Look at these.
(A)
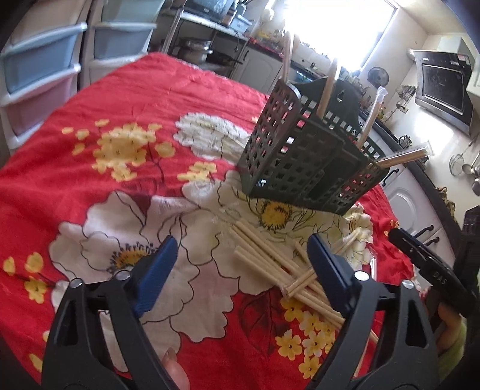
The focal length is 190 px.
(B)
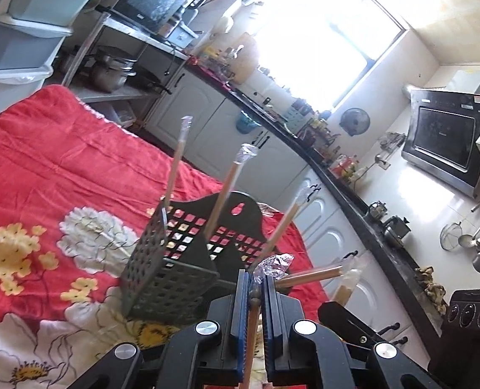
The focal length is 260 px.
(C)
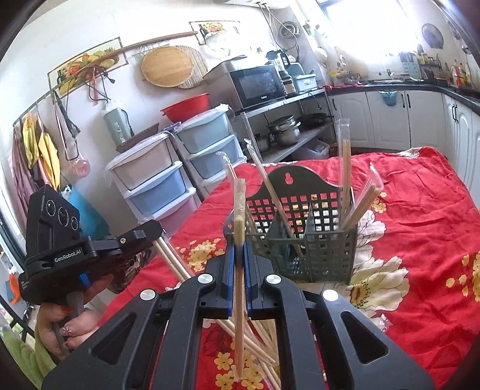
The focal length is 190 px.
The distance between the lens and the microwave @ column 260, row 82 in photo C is 1030 millimetres.
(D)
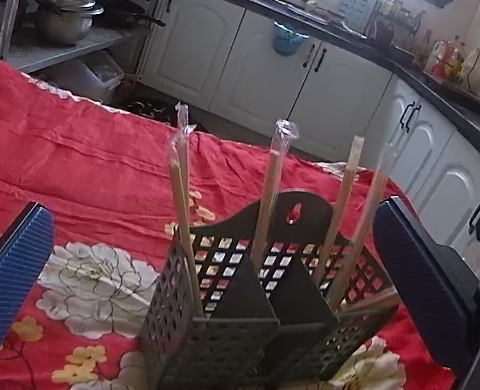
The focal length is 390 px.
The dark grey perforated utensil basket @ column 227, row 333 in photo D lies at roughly 244 millimetres from the camera.
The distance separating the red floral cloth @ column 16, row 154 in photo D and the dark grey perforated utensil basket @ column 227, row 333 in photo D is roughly 338 millimetres.
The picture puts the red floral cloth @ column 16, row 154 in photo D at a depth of 418 millimetres.
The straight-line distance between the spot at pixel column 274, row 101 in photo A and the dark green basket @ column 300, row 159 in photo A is 65 millimetres.
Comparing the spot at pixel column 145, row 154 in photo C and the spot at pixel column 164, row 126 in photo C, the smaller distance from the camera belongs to the spot at pixel column 145, row 154 in photo C.
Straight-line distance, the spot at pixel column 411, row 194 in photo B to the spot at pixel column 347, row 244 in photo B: 973 millimetres.
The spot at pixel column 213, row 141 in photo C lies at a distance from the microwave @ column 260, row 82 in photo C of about 524 millimetres.
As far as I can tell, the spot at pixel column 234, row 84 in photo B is 2326 millimetres from the camera.
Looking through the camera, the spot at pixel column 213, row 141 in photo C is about 967 millimetres away.
